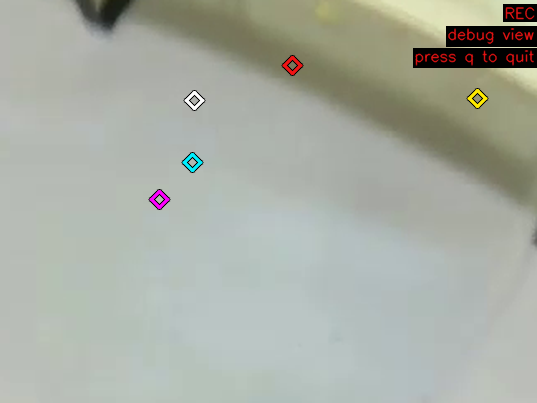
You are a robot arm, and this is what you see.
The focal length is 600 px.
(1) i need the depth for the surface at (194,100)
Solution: 18.5 inches.
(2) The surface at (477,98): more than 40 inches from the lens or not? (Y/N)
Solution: N.
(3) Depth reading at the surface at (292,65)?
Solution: 18.7 inches.
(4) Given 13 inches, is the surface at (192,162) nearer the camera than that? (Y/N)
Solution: N.
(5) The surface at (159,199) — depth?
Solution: 17.6 inches.
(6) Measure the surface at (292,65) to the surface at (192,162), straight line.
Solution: 4.5 inches.
